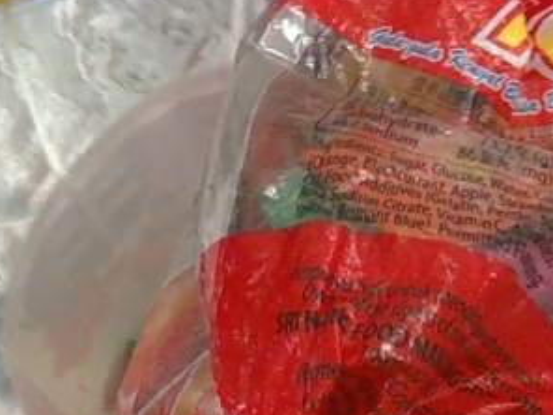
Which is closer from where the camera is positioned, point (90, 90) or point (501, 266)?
point (501, 266)

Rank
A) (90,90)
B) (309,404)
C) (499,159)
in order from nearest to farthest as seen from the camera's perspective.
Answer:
(309,404)
(499,159)
(90,90)

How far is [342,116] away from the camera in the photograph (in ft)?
0.323

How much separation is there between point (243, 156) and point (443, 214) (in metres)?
0.027

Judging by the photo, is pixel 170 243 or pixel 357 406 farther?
pixel 170 243

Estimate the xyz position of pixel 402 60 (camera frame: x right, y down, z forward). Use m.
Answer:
(0.018, -0.021, 0.103)

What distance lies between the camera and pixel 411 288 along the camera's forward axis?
0.276ft

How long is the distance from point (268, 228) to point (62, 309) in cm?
19.8

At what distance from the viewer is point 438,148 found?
9.7 cm

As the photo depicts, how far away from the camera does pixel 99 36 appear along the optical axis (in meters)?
0.603

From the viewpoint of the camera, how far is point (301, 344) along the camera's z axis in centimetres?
7.9

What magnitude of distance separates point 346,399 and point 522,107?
0.158 feet

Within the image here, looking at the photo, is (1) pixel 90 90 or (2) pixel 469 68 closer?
(2) pixel 469 68

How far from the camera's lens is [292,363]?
7.8 centimetres

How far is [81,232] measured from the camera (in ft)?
0.874

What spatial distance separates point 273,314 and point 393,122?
0.033m

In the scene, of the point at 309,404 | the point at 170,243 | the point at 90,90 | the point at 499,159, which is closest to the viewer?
the point at 309,404

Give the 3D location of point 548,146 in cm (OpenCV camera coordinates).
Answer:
(3.7, -0.8, 10.0)

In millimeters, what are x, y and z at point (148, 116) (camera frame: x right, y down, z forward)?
(-47, -33, 267)

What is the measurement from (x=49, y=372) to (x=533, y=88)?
206mm

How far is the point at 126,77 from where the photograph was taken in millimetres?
580

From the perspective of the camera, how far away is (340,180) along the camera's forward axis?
0.301 ft
